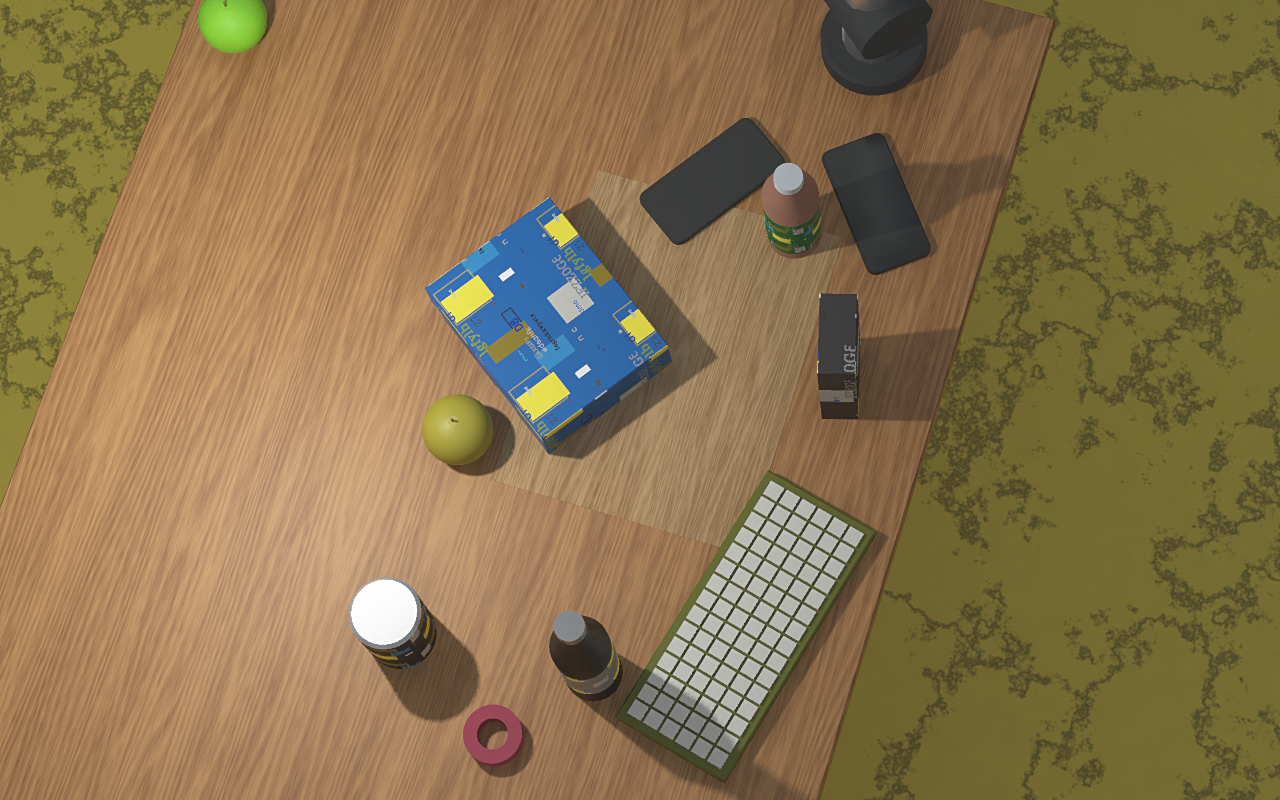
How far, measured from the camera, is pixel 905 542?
3841mm

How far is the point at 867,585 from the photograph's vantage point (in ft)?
10.080

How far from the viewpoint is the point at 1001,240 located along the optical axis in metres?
3.943

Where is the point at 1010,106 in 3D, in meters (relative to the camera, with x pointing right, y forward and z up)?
(0.396, 3.204, 0.314)

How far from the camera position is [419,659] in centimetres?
307.3

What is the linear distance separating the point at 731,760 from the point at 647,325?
1.496 ft

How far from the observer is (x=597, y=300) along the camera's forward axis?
3117 millimetres

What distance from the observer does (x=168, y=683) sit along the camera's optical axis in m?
3.107

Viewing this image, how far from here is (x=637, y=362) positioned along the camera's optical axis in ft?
10.152

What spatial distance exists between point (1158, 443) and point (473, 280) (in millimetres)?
1116

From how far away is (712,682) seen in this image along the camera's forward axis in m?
3.041

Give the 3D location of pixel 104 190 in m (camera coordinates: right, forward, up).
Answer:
(-0.727, 4.073, 0.284)

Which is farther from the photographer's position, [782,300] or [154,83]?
[154,83]

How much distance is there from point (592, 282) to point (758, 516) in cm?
29.9

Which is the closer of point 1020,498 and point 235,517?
point 235,517

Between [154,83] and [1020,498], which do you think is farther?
[154,83]

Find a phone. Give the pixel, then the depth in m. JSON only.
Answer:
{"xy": [876, 204], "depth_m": 3.178}

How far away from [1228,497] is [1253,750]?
32.5cm
